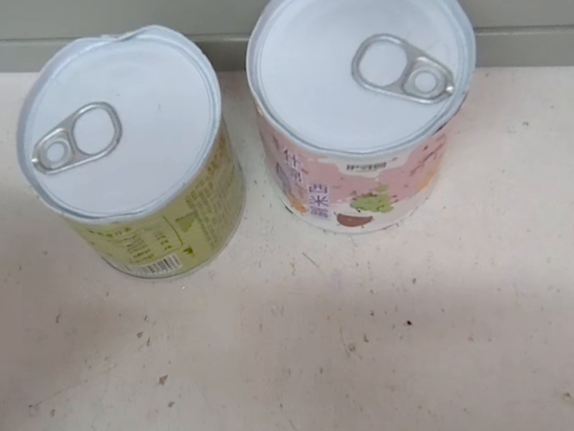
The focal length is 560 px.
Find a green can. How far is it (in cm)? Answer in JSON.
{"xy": [129, 127], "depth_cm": 19.6}
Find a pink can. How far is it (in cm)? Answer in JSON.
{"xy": [362, 67], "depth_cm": 18.8}
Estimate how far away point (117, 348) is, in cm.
23.2
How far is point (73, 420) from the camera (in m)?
0.225
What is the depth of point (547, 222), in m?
0.219
